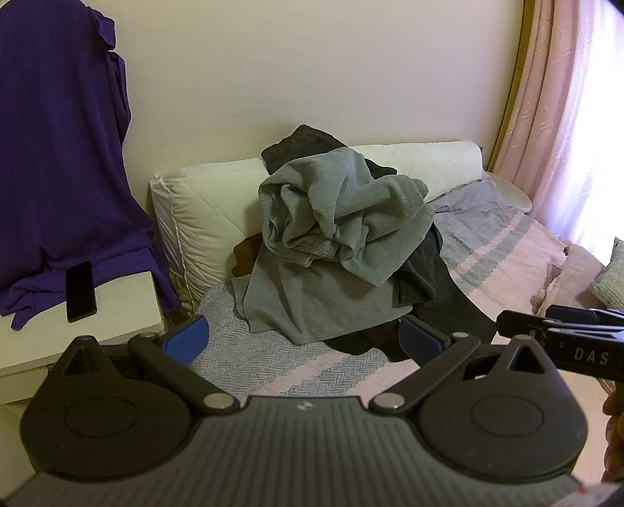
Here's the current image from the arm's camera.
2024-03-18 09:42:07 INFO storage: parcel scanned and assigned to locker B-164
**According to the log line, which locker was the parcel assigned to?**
Locker B-164

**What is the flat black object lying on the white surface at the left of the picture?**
A smartphone

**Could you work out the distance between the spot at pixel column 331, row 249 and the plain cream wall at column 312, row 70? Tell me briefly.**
Approximately 55.0 cm.

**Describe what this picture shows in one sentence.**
A black two-jawed gripper is held in front of a bed with a pile of grey and dark clothes on it, with a purple cloth and a phone on a white surface to the left and a pink curtain to the right.

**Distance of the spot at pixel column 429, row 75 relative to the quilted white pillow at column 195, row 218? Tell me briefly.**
That's roughly 104.6 cm.

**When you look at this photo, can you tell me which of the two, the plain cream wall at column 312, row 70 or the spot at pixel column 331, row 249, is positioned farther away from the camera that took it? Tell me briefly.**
My answer is the plain cream wall at column 312, row 70.

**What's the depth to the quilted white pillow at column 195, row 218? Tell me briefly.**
The quilted white pillow at column 195, row 218 sits about 66.3 cm away.

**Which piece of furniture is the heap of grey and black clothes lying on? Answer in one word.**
Bed

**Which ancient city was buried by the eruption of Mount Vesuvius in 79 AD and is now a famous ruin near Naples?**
Pompeii

